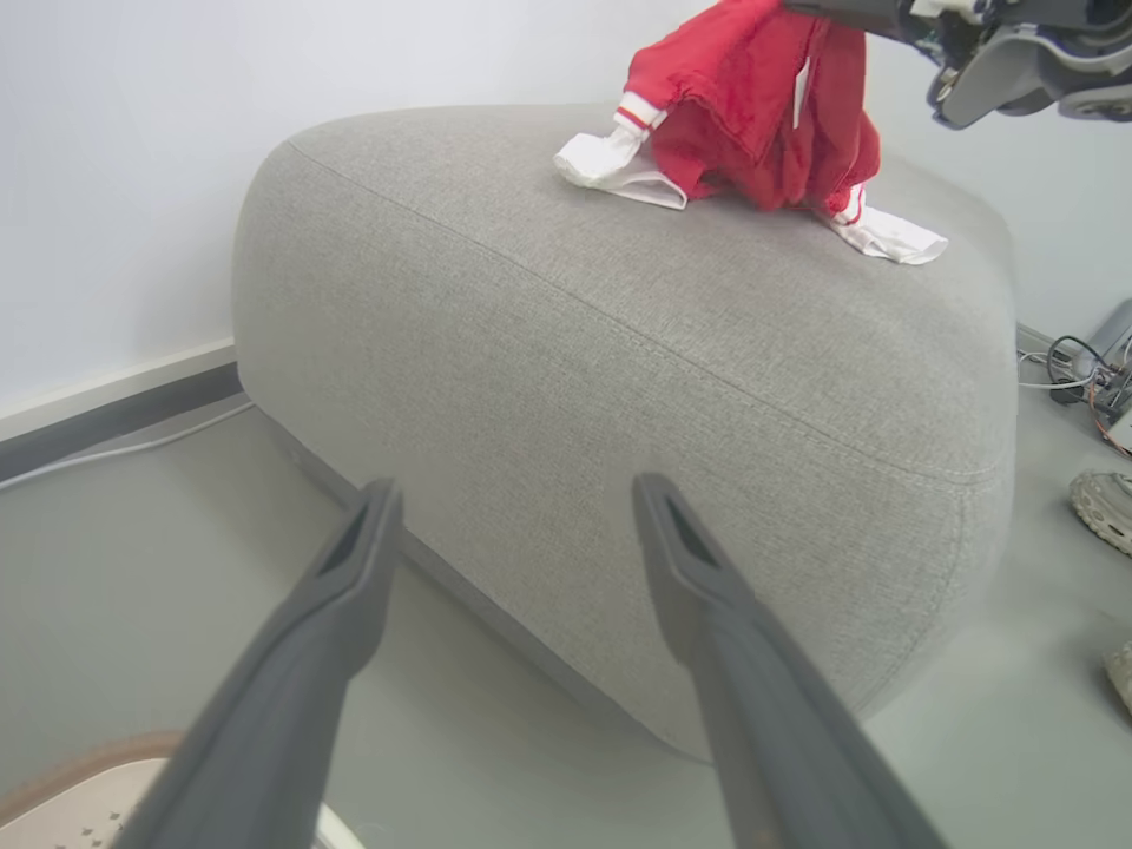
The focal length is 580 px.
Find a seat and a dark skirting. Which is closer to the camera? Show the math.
Seat: pixel (599, 318), depth ~ 31.3 cm
Dark skirting: pixel (10, 456), depth ~ 53.0 cm
Depths: 31.3 < 53.0
Closer to the camera: seat
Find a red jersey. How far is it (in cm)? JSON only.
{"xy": [764, 129], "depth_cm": 33.8}
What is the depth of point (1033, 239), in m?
1.183
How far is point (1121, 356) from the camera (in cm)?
113.7
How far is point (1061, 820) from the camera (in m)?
0.509
